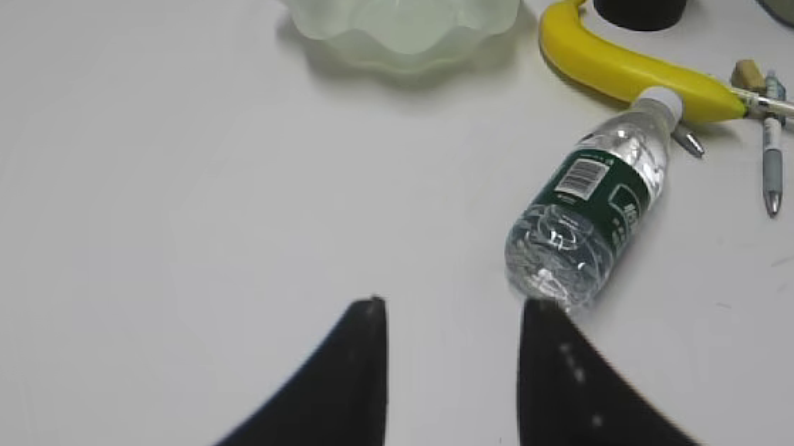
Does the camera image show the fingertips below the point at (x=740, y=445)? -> No.
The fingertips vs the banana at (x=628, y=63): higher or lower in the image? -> In the image, the fingertips appear lower than the banana at (x=628, y=63).
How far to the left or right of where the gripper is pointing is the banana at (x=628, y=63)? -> To line the gripper up with the banana at (x=628, y=63), it needs to move 131 millimeters to the right.
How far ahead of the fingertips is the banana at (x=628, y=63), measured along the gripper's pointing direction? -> The approach depth from the fingertips to the banana at (x=628, y=63) is about 392 millimeters.
